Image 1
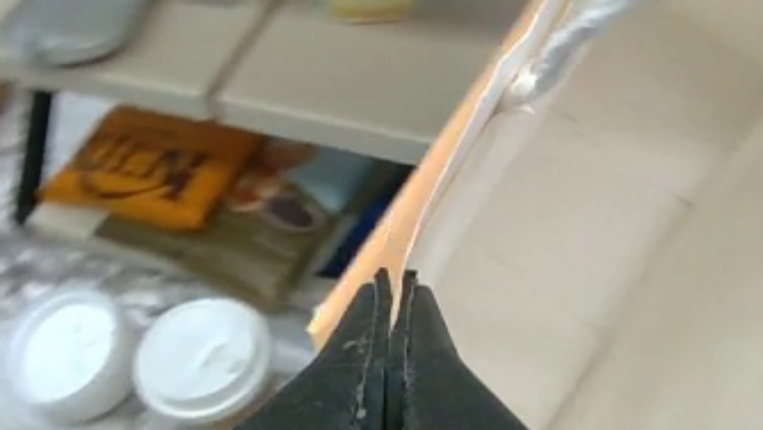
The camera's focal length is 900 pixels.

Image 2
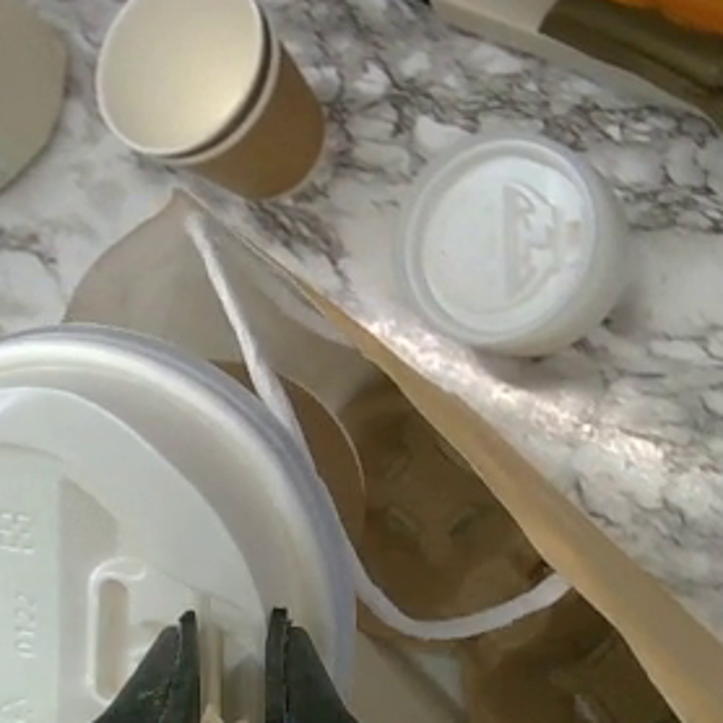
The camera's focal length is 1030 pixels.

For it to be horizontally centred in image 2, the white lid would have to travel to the left.
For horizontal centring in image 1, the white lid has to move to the right.
